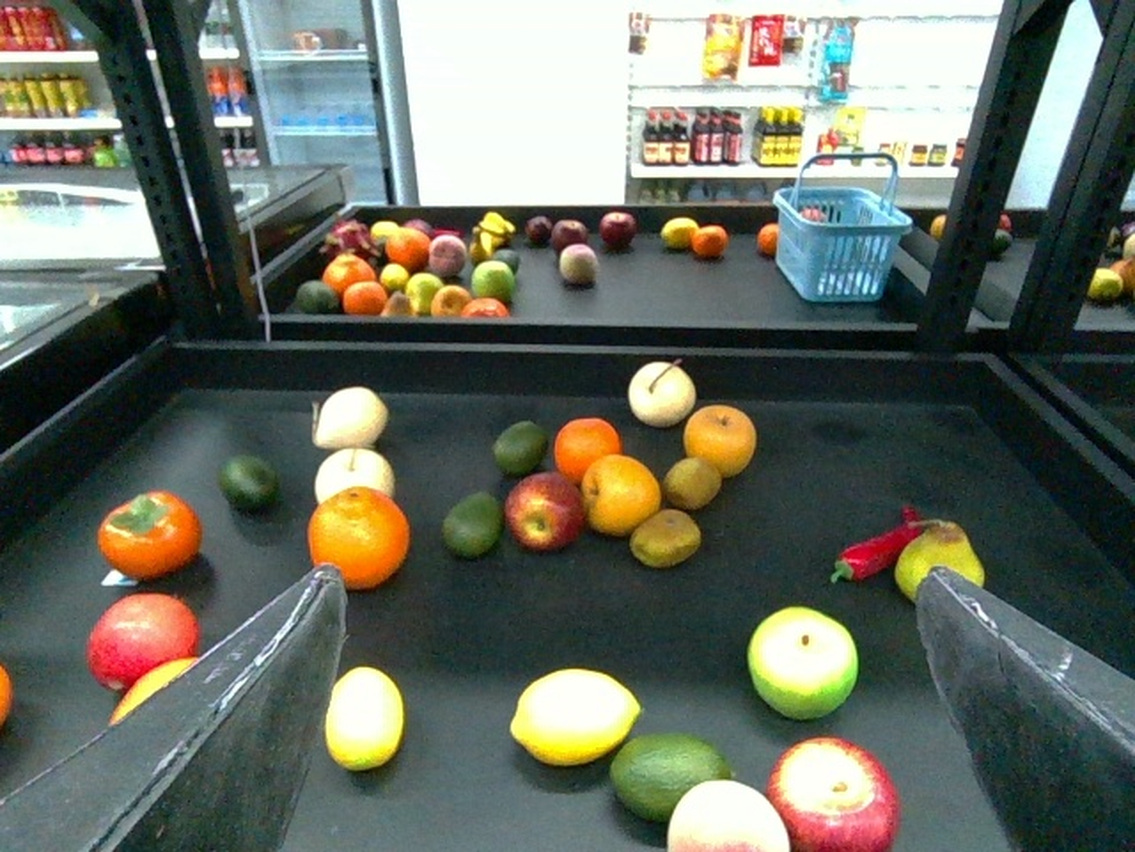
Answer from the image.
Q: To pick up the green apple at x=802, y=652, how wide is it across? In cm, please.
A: 8.2 centimeters
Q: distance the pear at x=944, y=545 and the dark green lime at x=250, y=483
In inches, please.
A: 27.5 inches
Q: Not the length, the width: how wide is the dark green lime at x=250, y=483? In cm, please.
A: 6.3 centimeters
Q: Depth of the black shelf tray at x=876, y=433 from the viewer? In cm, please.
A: 92.1 centimeters
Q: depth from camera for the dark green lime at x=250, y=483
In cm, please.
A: 76.8 centimeters
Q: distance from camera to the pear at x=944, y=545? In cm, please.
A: 62.8 centimeters
